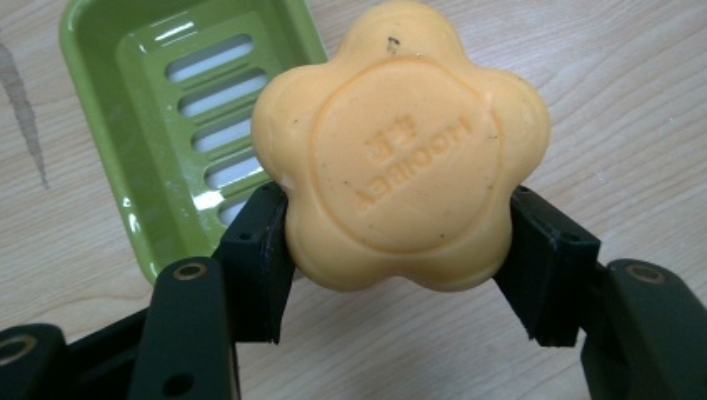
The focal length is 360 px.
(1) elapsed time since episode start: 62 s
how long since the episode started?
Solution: 62 s
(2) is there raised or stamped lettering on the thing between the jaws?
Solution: Yes, there is lettering on its face.
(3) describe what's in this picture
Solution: A black two-fingered gripper is holding a light orange flower-shaped soap over a pale wood-grain surface, with a green slotted dish beside it.
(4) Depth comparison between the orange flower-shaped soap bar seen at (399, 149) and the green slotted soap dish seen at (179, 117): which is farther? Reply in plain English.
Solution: Of the pair the orange flower-shaped soap bar seen at (399, 149) and the green slotted soap dish seen at (179, 117), the one farther out is the green slotted soap dish.
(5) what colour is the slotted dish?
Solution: The slotted dish is green.
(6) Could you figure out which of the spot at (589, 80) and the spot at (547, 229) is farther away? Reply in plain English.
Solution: Comparing the spot at (589, 80) with the spot at (547, 229), the object at greater depth is the spot at (589, 80).
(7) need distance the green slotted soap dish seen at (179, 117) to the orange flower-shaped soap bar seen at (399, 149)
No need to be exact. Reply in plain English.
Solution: The real-world distance between the green slotted soap dish seen at (179, 117) and the orange flower-shaped soap bar seen at (399, 149) is approximately 14 centimetres.
